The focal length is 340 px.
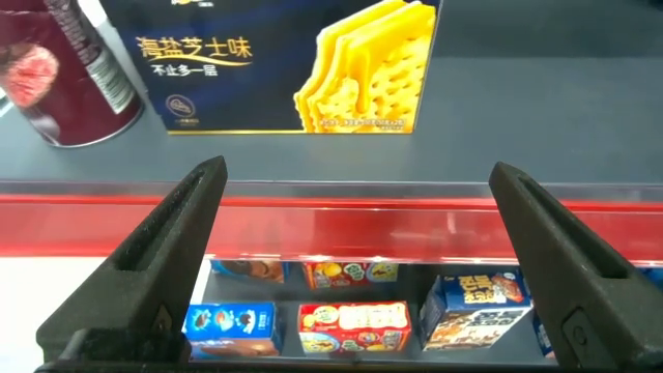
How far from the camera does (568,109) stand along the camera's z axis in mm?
233

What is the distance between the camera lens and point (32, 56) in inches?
6.95

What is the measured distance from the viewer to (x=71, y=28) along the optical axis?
182mm

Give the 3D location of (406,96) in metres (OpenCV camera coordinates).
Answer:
(0.044, -0.055, 0.198)

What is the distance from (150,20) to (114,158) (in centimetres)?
9.1

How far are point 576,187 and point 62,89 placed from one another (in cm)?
29.9

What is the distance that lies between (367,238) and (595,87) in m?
0.21

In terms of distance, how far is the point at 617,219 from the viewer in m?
0.19

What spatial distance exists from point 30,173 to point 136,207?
0.07m

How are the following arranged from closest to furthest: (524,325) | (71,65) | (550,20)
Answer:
(71,65) < (550,20) < (524,325)

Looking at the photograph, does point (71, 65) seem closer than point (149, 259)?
No

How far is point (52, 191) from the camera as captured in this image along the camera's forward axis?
19.9 cm

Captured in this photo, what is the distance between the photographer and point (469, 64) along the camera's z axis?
0.27 meters

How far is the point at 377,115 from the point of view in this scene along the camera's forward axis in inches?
8.23

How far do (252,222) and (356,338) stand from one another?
338 millimetres

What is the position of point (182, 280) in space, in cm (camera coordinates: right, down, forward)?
(-4.0, 2.4, 9.1)

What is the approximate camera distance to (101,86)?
0.672 feet

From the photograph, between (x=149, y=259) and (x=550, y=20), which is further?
(x=550, y=20)

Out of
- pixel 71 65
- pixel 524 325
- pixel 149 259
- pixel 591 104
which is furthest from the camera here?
pixel 524 325

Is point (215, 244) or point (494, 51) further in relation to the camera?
point (494, 51)

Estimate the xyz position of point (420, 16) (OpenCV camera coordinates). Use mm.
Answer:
(43, -85, 164)

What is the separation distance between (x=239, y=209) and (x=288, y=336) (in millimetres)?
391

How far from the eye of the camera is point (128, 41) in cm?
17.6
